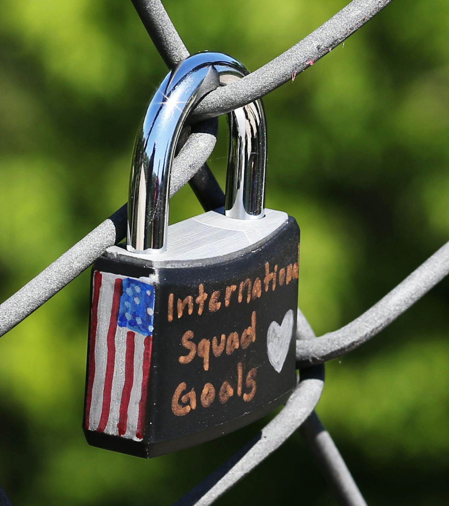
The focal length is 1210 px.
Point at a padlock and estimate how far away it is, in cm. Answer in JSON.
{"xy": [193, 292], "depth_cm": 23.8}
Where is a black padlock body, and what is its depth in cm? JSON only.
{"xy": [201, 357], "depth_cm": 24.4}
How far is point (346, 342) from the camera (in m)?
0.287
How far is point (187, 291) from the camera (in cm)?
23.7
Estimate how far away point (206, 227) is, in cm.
26.0
